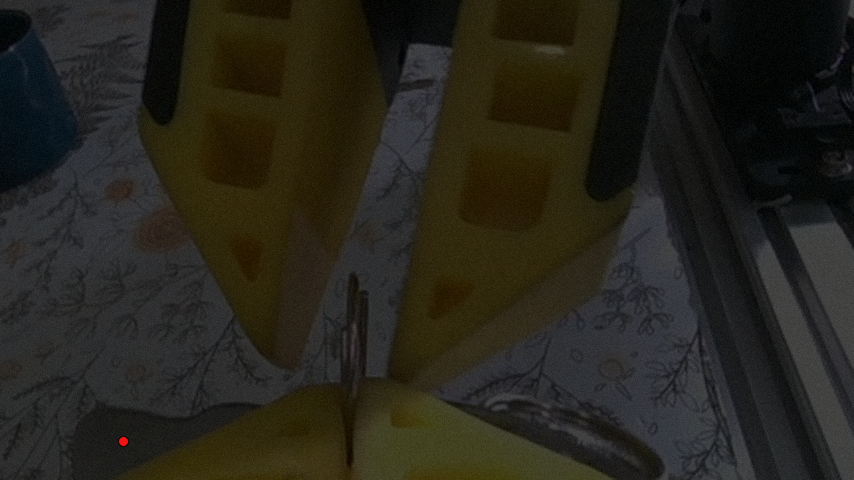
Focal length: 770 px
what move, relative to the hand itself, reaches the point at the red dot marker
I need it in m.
left 0.089 m; down 0.172 m; forward 0.156 m
